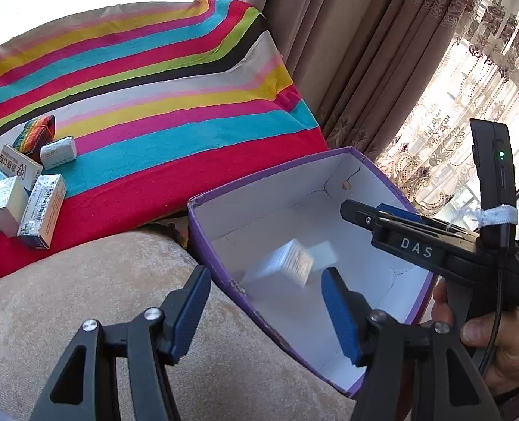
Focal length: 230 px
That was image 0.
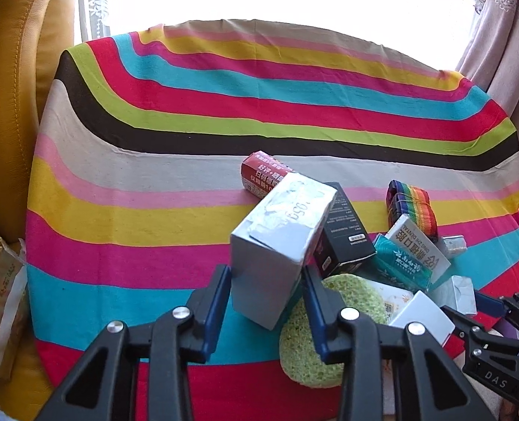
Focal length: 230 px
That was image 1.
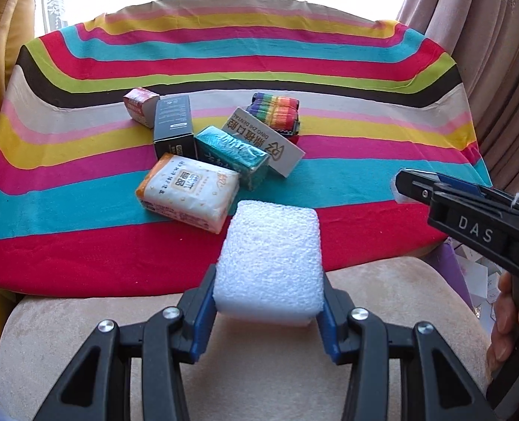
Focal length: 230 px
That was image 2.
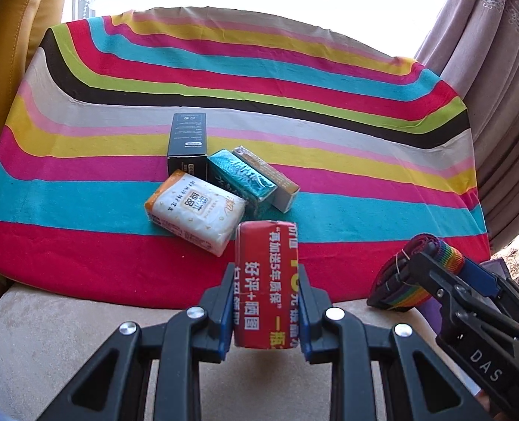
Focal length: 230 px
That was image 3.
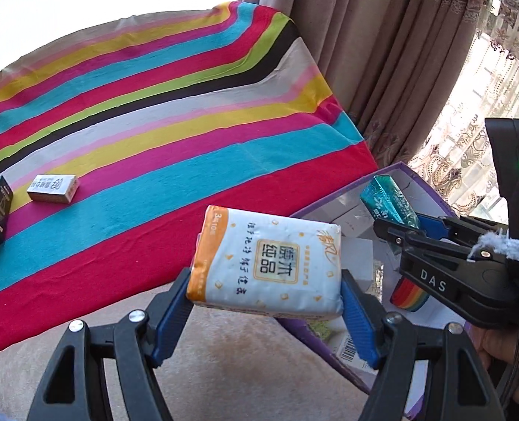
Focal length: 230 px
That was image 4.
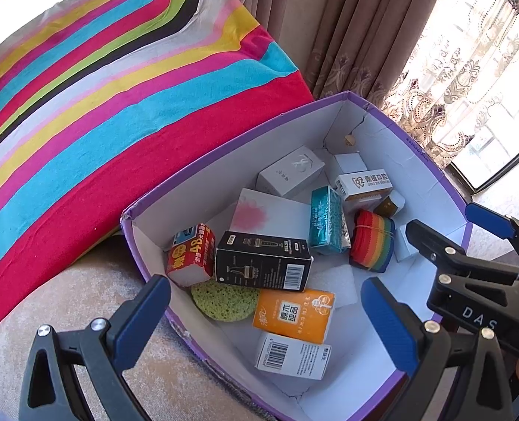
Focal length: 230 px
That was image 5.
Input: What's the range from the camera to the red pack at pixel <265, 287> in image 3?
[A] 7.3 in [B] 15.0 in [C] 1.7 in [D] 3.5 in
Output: D
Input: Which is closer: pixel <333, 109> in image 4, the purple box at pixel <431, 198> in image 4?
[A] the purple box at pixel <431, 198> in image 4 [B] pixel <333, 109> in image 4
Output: A
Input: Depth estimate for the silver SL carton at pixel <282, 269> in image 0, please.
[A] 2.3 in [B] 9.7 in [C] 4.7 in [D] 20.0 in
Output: B
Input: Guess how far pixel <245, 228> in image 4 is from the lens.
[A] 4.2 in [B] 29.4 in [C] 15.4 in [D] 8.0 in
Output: A
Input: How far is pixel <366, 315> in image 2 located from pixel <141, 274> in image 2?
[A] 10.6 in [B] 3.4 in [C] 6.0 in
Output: C
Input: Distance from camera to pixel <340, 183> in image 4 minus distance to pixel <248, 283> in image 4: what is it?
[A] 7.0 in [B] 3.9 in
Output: A
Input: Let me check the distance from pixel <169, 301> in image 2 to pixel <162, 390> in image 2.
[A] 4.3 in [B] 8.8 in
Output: A
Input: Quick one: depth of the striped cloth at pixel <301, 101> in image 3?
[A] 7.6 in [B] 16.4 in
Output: B
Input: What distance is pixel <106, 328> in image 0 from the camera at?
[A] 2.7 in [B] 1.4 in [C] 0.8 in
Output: A
